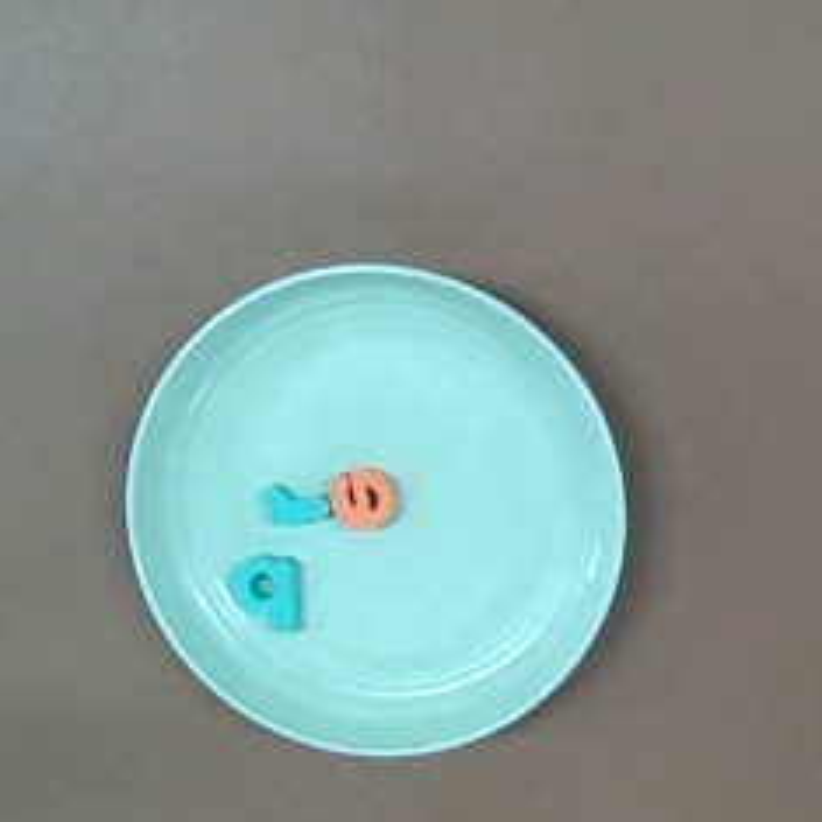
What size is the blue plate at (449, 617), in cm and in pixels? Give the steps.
Real span ~ 19.8 cm
Edges: (127, 510), (624, 510)
Span in the image = 624 - 127 = 497 px
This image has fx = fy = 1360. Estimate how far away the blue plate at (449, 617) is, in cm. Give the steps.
Depth = focal length * real span / span in the image = 1360 * 19.8 / 497 = 54.2 cm
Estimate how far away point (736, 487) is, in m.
0.550
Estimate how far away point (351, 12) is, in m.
0.528
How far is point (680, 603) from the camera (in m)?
0.558
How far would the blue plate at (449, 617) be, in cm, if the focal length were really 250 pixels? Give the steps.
Depth = focal length * real span / span in the image = 250 * 19.8 / 497 = 10.0 cm
